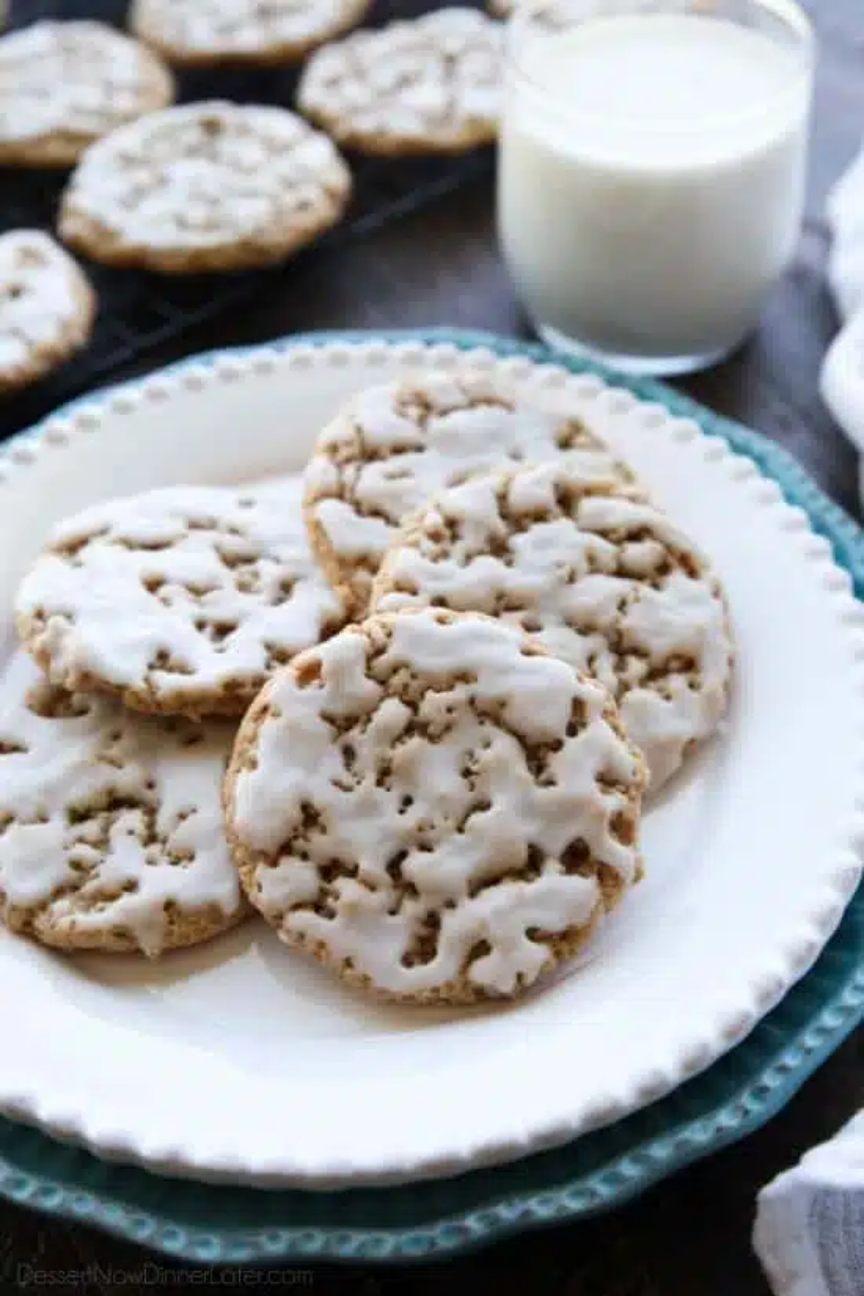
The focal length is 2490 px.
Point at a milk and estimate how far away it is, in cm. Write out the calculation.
Position in the image: (652, 179)
Edge pixels: (615, 352), (687, 16)
Span in the image = √((687 - 615)² + (352 - 16)²) = 344 px
Physical span ≈ 8.7 cm
Distance from the camera = focal length × physical span / span in the image = 2490 × 8.7 / 344 = 63.0 cm
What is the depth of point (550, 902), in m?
0.482
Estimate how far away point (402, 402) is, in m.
0.568
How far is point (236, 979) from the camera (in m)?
0.495
